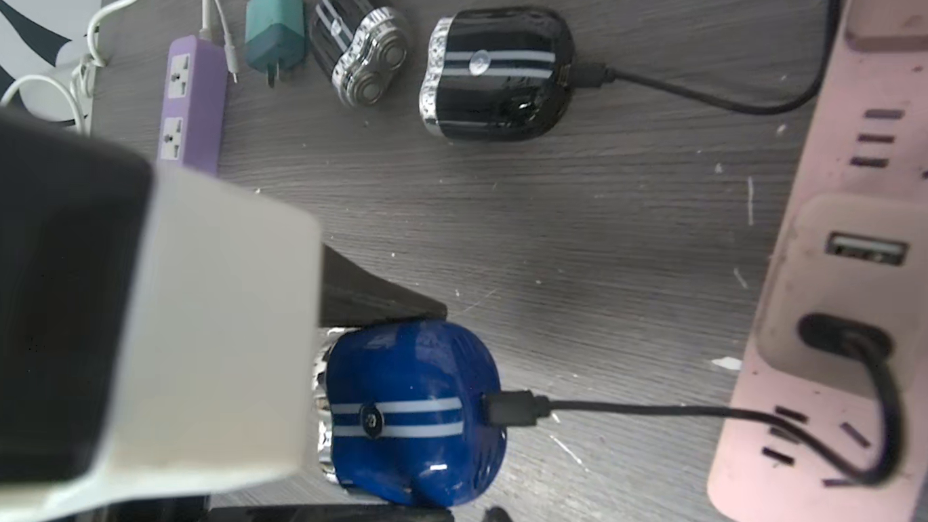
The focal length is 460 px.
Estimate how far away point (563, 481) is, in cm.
20.8
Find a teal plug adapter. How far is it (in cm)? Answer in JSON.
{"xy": [276, 8], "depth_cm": 31.7}
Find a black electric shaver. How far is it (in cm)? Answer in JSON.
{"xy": [493, 93], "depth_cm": 20.5}
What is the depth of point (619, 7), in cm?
20.2
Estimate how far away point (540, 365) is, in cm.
21.7
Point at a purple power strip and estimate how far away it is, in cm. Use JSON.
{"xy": [195, 62], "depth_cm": 37.9}
